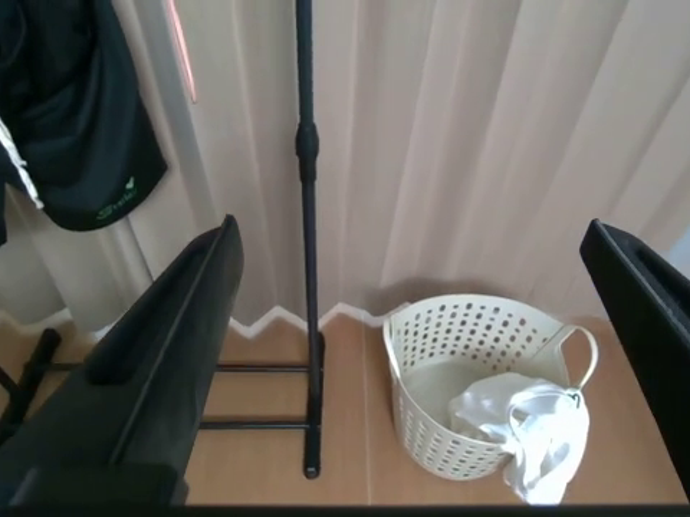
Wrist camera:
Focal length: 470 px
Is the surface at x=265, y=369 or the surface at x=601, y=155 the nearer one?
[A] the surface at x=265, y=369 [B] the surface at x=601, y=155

B

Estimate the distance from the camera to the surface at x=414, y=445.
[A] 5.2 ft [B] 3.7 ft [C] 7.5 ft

B

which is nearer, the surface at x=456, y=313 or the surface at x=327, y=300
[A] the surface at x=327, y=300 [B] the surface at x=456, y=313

B

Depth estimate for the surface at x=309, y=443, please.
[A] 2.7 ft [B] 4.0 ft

B

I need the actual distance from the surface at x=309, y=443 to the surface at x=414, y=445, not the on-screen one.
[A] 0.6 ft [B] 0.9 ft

B

